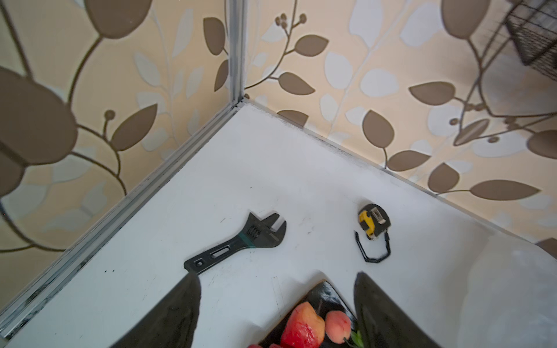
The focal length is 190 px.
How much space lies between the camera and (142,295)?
1.007 feet

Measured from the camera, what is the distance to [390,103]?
18.45 inches

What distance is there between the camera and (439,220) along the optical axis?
1.649 ft

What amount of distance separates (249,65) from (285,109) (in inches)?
6.18

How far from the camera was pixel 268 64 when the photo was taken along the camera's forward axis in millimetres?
541

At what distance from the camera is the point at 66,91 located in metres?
0.257

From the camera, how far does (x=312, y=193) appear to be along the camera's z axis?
1.553ft

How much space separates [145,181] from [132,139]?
112mm

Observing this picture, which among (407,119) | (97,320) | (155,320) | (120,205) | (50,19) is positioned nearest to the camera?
(155,320)

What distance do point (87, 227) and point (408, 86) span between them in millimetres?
717

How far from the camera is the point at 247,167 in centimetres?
47.8

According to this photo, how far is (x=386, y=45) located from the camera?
0.402 meters

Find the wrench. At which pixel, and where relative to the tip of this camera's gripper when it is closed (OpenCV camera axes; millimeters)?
(238, 241), offset (-75, 69, 275)

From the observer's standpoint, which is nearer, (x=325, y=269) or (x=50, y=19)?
(x=50, y=19)

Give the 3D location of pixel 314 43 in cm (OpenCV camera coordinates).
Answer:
(8.5, -28.8, 45.8)

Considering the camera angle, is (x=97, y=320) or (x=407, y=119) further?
(x=407, y=119)

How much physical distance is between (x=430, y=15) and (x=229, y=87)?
1.660 feet

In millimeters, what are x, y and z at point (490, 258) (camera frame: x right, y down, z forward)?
(515, 191, 470)
